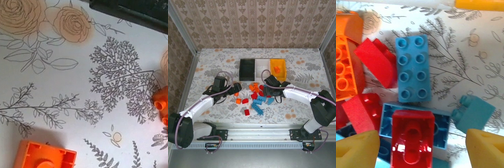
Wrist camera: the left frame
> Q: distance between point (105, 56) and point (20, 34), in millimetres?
About 64 mm.
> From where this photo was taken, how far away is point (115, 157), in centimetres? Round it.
About 19 cm.
